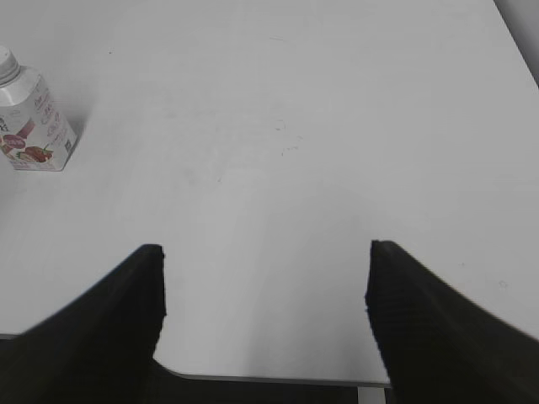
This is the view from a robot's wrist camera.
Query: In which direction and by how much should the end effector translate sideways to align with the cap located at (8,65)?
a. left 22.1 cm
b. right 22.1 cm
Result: a
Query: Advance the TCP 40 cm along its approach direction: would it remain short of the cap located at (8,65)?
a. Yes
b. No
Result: b
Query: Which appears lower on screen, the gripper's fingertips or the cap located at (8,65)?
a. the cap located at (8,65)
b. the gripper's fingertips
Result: b
